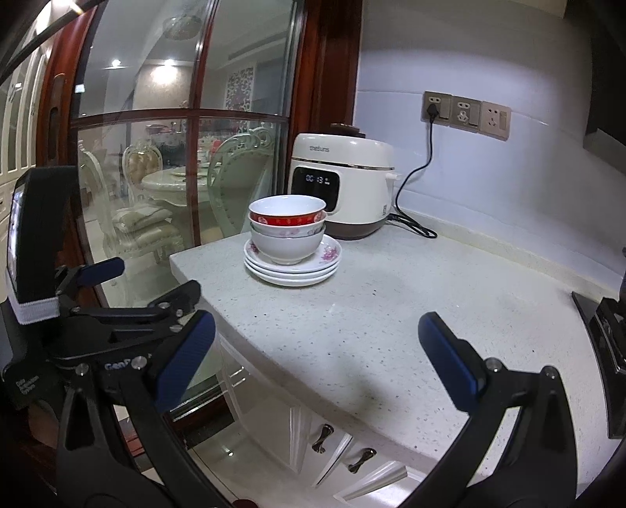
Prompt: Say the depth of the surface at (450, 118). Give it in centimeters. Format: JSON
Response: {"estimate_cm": 45.4}

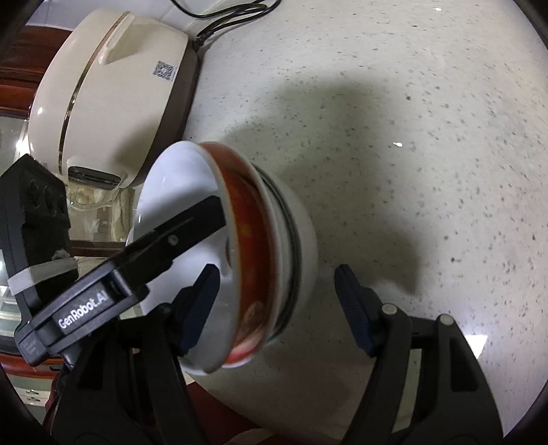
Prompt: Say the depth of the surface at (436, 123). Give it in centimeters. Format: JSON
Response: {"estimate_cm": 7.9}

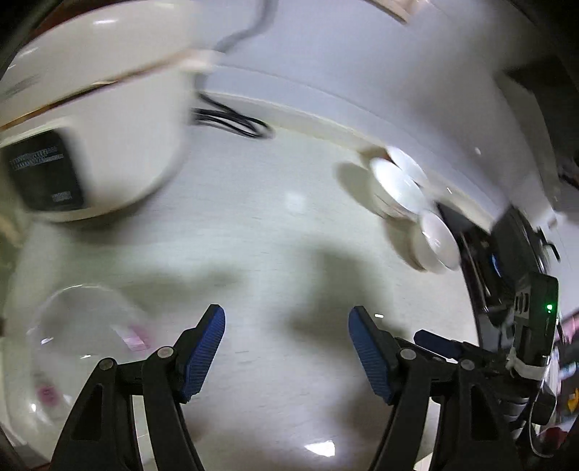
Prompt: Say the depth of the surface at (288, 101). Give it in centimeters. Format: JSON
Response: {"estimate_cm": 31.7}

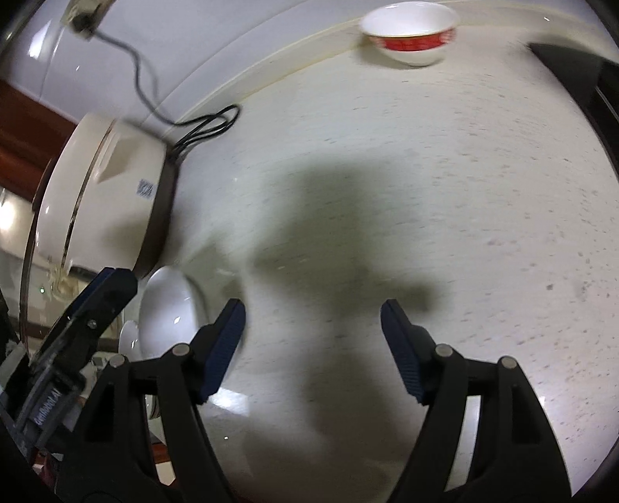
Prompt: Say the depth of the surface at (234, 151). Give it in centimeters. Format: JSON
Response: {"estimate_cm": 25.9}

